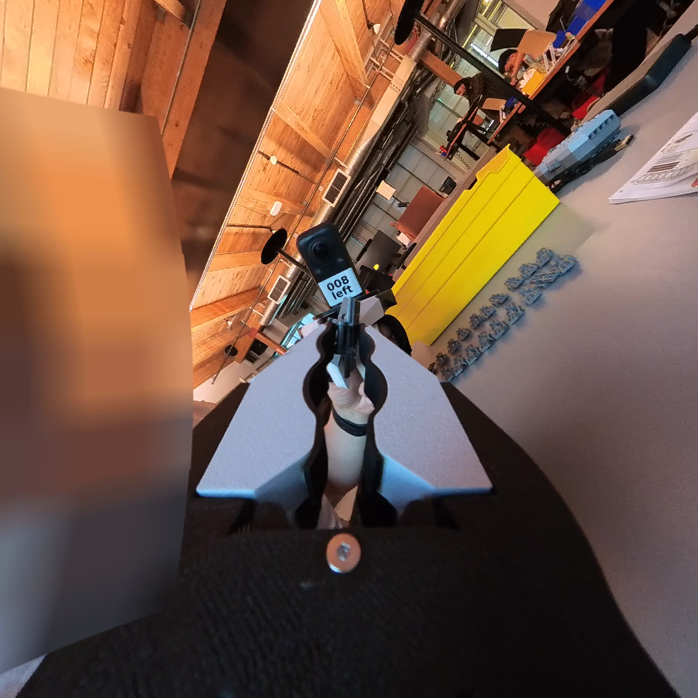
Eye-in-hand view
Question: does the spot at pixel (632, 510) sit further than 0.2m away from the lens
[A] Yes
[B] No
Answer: B

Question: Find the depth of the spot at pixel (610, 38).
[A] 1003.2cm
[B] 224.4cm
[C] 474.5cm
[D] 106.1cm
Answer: B

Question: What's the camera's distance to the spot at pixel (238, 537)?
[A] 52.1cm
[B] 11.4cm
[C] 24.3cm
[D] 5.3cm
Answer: D

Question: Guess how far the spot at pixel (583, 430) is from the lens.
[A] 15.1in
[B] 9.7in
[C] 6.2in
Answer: C

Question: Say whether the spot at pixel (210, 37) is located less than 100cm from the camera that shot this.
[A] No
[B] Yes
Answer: A

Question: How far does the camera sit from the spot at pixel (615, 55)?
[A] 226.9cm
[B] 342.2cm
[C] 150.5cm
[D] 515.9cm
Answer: A

